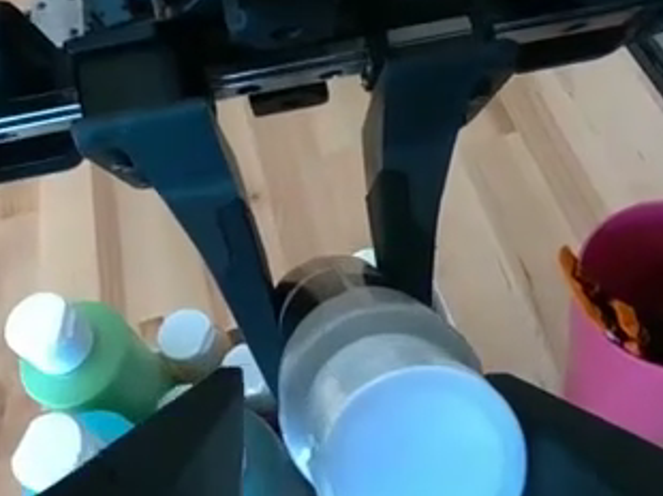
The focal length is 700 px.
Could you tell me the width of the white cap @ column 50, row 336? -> 3.4 cm
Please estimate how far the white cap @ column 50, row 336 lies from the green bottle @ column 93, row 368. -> 2.5 cm
